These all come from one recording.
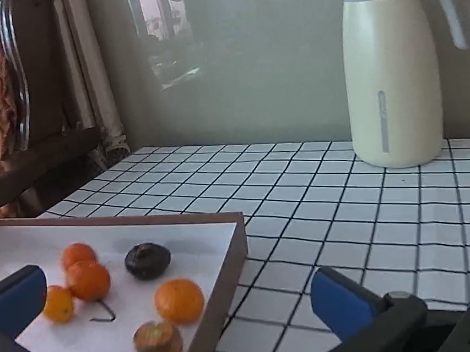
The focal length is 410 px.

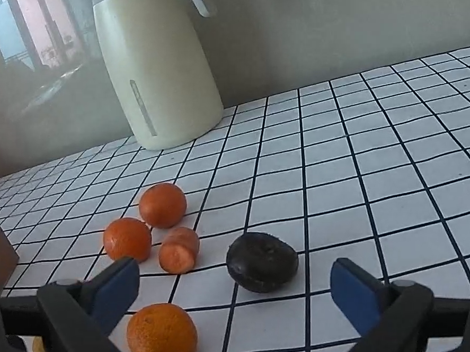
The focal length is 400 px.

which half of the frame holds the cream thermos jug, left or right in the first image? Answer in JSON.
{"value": "right"}
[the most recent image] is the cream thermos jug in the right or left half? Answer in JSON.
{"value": "left"}
